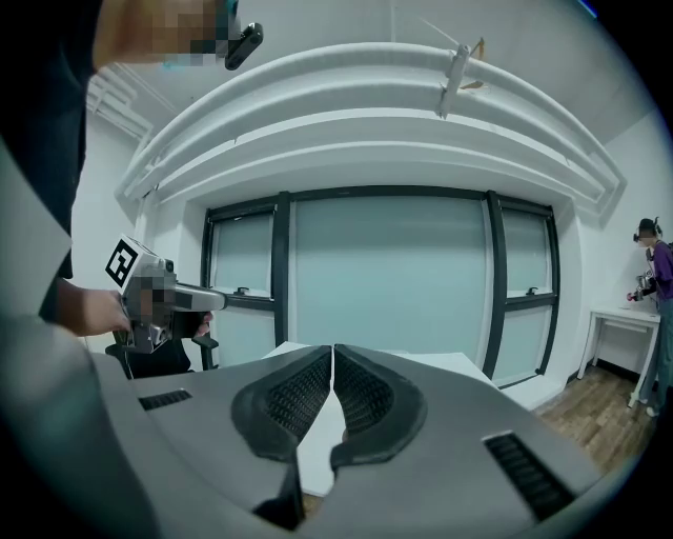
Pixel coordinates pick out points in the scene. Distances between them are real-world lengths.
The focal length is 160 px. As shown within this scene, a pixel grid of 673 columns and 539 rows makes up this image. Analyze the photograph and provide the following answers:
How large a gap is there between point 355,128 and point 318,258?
94.3cm

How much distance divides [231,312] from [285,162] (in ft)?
4.501

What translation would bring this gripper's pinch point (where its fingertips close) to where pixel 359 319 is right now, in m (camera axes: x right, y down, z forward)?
(0.180, 0.345, 1.051)

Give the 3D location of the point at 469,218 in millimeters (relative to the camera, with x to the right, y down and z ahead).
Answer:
(1072, -388, 1031)

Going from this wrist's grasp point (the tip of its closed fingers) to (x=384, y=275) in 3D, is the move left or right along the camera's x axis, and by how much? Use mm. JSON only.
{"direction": "right", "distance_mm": 361}

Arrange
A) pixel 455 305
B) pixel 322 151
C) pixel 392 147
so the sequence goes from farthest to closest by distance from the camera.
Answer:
1. pixel 455 305
2. pixel 322 151
3. pixel 392 147

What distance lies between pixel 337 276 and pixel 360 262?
7.97 inches

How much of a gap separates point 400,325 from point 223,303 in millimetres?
1176

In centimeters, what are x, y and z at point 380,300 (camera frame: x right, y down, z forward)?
(32.5, 25.0, 113.6)

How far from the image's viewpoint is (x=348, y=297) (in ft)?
3.867

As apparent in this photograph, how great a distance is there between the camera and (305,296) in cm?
124.0

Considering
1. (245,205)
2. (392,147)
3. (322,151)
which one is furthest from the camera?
(245,205)

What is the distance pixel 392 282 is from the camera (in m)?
1.126

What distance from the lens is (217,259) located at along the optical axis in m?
1.410

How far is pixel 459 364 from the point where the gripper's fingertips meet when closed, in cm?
77.2

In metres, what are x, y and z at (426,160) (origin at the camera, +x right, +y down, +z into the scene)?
(0.542, -0.637, 0.777)

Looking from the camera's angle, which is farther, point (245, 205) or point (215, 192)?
point (245, 205)

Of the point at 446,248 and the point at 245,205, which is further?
the point at 245,205

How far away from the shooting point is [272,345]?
1.243 meters

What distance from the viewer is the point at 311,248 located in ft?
4.084

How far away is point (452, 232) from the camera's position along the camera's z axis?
3.467ft

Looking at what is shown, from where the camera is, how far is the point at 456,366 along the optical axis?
1.668ft

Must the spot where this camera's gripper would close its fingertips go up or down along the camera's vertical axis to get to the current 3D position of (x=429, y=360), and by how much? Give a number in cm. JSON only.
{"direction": "down", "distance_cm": 37.2}

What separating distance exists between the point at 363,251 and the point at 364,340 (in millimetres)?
683

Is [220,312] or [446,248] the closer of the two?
[446,248]

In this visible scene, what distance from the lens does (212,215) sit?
53.75 inches

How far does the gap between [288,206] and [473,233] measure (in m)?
1.516
